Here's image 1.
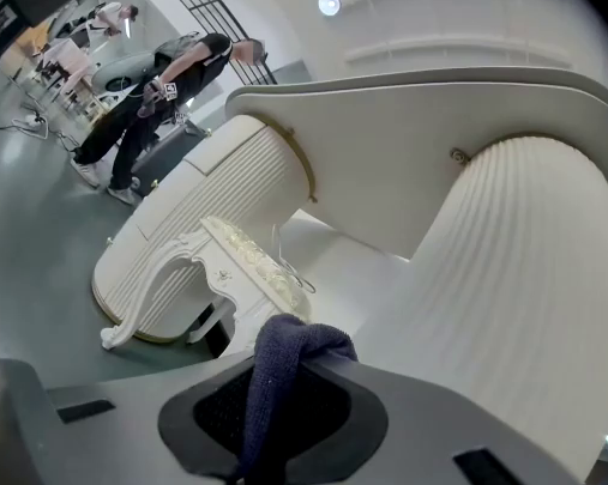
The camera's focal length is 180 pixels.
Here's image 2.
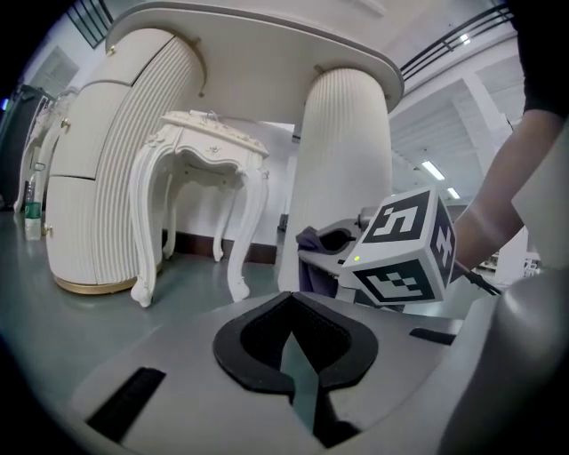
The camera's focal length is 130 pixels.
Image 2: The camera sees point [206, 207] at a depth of 596 mm.
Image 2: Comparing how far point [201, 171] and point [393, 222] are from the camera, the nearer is point [393, 222].
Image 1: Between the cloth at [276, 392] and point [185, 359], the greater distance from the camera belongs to point [185, 359].
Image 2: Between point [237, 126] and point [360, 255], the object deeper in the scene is point [237, 126].
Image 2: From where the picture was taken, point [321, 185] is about 284 mm away.
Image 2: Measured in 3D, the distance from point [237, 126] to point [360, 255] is 811 mm.
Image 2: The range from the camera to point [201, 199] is 587 mm.
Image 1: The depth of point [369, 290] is 570 mm.
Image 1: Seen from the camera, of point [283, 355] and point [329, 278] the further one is point [329, 278].
